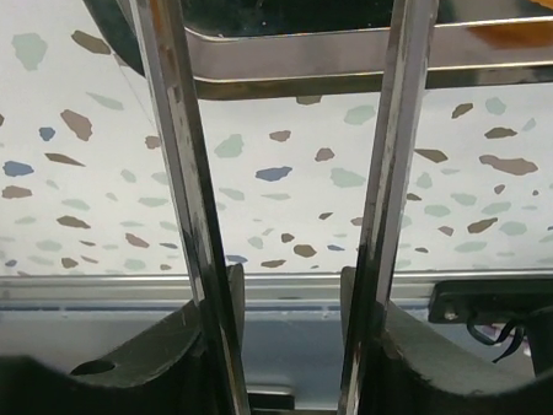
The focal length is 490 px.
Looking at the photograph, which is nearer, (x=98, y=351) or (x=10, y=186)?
(x=10, y=186)

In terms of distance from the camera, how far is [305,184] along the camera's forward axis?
253mm

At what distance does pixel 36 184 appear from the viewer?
0.883ft

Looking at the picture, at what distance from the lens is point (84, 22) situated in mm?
175

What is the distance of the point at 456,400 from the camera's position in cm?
4.5

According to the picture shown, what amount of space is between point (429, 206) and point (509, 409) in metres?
0.234

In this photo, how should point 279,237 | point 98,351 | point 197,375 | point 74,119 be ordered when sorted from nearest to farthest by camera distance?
point 197,375 < point 74,119 < point 279,237 < point 98,351

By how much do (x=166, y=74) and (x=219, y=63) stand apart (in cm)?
11.4

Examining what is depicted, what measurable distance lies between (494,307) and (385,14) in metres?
0.275

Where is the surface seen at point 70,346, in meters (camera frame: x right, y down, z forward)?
(-0.233, 0.158, 0.552)

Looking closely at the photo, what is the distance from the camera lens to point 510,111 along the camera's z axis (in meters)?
0.197

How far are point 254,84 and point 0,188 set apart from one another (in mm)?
179

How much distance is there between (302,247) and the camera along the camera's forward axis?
31.5 cm

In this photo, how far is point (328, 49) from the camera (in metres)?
0.172

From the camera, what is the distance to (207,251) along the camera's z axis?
86mm

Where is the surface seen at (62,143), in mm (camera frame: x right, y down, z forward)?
(-102, -31, 235)

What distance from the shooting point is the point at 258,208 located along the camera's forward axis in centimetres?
27.6

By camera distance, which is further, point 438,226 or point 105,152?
point 438,226

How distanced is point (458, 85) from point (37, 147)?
196 millimetres

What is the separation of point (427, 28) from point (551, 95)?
15.4 centimetres

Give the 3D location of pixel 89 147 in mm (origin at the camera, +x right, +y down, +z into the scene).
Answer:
(-91, -29, 238)

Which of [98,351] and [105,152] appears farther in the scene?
[98,351]

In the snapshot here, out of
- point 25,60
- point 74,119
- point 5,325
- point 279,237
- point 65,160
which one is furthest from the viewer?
point 5,325
